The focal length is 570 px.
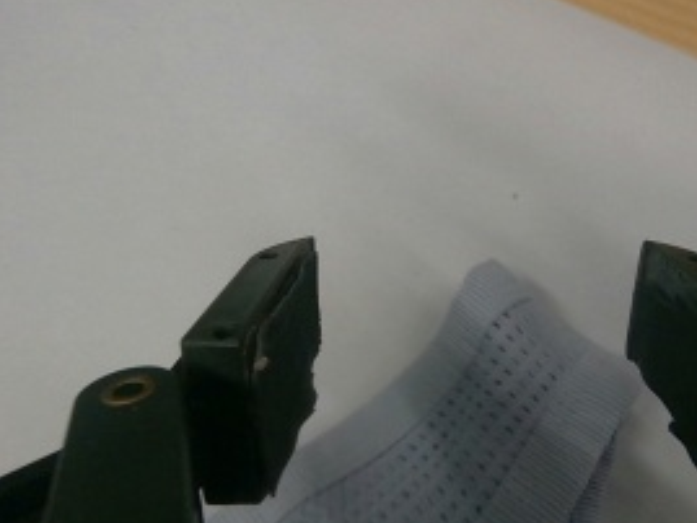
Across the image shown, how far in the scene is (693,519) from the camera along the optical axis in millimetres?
120

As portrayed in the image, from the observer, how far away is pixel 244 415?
0.234 ft

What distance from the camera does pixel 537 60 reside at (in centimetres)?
18.9

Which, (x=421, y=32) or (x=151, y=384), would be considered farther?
(x=421, y=32)

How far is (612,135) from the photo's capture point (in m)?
0.169

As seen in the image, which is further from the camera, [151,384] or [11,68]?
[11,68]

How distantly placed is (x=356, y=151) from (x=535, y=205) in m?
0.063

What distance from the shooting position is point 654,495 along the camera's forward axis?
0.124 meters

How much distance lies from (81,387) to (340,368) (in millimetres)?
78

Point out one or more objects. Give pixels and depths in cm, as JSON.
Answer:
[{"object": "garment", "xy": [493, 418], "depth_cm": 13.2}]

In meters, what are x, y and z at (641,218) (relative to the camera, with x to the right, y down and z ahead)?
(0.085, -0.012, 0.155)

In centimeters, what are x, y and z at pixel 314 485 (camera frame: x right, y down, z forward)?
(-0.8, 5.4, 13.9)

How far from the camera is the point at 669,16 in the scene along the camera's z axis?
0.207 meters

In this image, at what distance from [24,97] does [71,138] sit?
0.036m

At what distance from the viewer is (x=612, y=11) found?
0.215 meters

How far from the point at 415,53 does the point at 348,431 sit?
5.32 inches

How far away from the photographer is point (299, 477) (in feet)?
0.468

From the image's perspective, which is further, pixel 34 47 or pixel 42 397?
pixel 34 47
